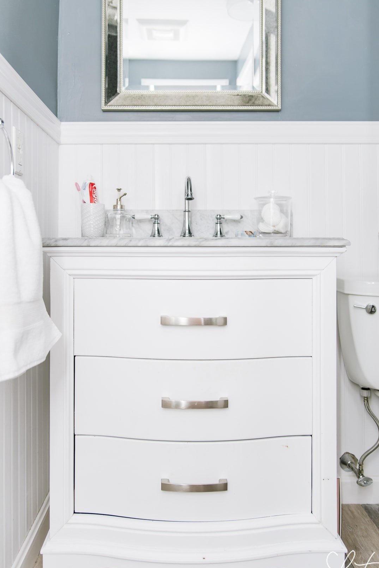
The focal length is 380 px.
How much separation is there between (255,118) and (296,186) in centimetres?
29

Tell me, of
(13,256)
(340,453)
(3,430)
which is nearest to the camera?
(13,256)

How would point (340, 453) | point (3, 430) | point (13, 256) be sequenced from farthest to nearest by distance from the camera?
point (340, 453)
point (3, 430)
point (13, 256)

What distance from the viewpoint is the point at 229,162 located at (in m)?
1.42

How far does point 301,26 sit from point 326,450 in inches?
56.3

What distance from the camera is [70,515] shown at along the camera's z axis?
0.95 meters

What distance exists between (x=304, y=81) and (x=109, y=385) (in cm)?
126

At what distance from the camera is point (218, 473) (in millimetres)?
942

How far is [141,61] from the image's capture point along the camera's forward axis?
1.39 metres

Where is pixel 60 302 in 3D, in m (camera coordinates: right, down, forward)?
(-0.33, 0.05, 0.96)

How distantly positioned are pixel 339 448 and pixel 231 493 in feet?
2.09

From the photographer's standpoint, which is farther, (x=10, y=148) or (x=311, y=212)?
(x=311, y=212)

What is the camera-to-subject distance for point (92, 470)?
952 mm

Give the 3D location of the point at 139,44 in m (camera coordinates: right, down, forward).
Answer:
(-0.18, -0.86, 1.39)

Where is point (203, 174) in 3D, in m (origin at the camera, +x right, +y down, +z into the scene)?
(0.05, -0.40, 1.42)

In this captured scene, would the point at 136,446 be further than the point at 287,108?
No

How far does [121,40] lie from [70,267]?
94 centimetres

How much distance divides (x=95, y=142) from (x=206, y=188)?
1.43 feet

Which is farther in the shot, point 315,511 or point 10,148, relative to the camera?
point 315,511

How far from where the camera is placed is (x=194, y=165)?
4.65 feet

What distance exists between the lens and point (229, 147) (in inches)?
55.9

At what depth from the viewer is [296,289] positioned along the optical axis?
3.18ft

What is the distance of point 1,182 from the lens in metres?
0.72
